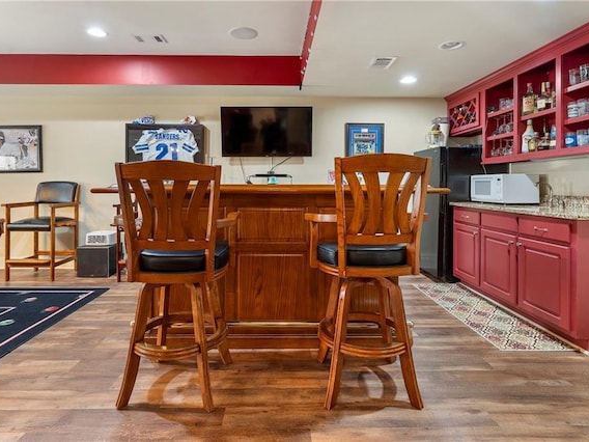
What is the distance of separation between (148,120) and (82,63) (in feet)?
2.95

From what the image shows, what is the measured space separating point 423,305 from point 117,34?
12.2 ft

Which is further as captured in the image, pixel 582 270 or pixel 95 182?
pixel 95 182

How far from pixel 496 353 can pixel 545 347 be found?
1.26ft

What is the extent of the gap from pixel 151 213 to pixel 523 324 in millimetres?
2747

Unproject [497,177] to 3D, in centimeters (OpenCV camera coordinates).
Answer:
(184, -39, 336)

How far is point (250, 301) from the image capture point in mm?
2169

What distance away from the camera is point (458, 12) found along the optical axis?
7.94 ft

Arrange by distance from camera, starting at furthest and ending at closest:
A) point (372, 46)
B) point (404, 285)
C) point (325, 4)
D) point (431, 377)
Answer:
1. point (404, 285)
2. point (372, 46)
3. point (325, 4)
4. point (431, 377)

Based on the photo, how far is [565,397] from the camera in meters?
1.75

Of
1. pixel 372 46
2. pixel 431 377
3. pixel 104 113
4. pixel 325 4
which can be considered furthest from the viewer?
pixel 104 113

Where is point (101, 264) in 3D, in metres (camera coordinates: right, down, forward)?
(-2.21, 0.49, 4.10)

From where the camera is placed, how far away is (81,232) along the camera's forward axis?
464 centimetres

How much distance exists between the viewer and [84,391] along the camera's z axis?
1.74 meters

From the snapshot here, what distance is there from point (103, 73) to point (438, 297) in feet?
13.7

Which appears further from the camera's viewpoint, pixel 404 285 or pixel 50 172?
pixel 50 172

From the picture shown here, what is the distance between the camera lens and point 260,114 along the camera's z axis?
4544 millimetres

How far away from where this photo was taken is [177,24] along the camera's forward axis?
316cm

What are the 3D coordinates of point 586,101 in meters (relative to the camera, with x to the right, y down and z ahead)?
(2.16, -0.89, 2.76)

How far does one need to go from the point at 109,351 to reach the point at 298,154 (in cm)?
315

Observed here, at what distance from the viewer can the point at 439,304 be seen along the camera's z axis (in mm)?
3226

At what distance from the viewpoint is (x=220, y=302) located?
2133mm

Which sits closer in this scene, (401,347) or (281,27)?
(401,347)
